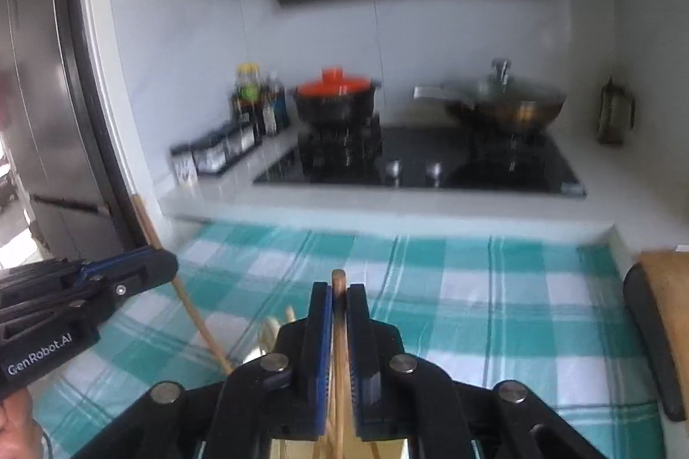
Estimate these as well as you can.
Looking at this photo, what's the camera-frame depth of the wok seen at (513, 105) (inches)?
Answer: Around 25.3 inches.
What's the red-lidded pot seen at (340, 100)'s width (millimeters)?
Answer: Around 202 millimeters.
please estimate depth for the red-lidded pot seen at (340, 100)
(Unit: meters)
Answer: Around 0.829 meters.
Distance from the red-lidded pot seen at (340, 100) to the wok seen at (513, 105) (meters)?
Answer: Around 0.401 meters.
